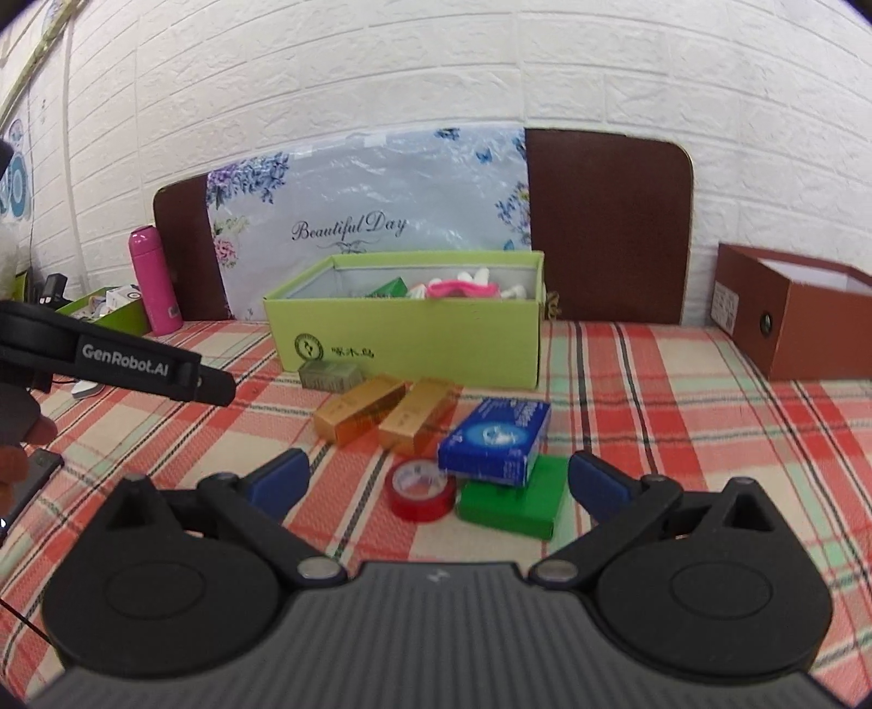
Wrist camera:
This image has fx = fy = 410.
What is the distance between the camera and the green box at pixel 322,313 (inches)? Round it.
15 in
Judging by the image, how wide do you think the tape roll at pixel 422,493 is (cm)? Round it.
4 cm
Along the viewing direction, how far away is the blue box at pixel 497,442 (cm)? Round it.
25 cm
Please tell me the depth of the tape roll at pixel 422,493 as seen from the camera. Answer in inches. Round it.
10 in
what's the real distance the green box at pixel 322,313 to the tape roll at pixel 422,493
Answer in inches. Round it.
8 in
